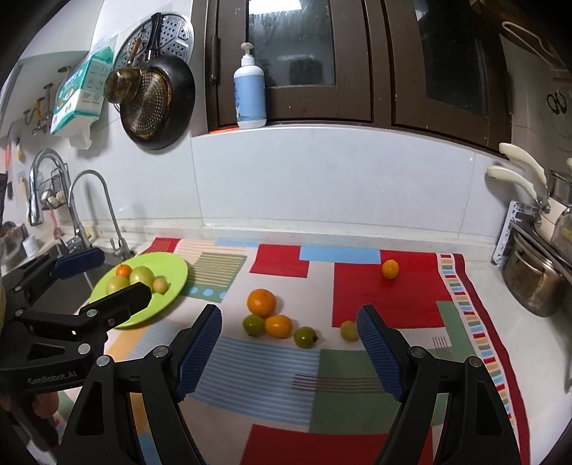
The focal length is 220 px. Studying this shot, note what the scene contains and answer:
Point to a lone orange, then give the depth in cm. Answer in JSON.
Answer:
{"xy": [389, 268], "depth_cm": 34.9}

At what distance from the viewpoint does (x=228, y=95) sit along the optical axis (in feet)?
1.284

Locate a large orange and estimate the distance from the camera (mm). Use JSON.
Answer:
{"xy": [262, 302], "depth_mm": 286}

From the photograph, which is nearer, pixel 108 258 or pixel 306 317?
pixel 306 317

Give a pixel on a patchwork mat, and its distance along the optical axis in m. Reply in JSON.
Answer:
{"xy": [321, 375], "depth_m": 0.216}

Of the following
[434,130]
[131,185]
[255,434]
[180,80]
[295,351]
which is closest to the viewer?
[255,434]

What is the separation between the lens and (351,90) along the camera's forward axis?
1.150ft

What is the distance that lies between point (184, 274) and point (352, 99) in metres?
0.467

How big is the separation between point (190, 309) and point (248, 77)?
1.380ft

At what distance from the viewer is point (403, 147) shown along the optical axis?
13.02 inches

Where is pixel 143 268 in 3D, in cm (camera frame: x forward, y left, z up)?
(32.3, 25.4, -3.9)

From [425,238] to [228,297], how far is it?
1.310 ft

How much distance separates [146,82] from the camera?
0.285 meters

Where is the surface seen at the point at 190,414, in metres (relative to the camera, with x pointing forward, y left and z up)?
(0.165, 0.105, -0.179)

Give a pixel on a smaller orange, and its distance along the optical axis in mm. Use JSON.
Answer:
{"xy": [279, 326], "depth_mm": 257}

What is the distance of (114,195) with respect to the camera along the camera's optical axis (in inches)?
19.52

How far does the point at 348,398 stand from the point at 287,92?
1.705ft

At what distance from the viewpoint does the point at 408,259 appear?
0.385 meters

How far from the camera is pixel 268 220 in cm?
45.3

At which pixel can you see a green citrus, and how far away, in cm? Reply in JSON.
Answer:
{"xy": [253, 325], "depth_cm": 26.2}

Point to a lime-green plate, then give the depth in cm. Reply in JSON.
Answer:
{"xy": [175, 282], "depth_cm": 34.6}

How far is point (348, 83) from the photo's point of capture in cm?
34.5
